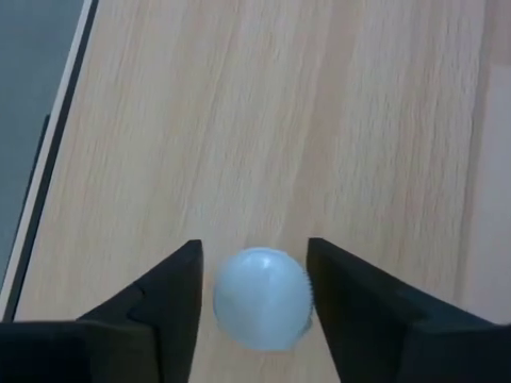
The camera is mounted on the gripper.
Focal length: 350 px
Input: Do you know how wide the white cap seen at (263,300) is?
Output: Approximately 2.7 centimetres.
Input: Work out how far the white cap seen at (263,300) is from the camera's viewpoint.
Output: Approximately 8.9 centimetres.
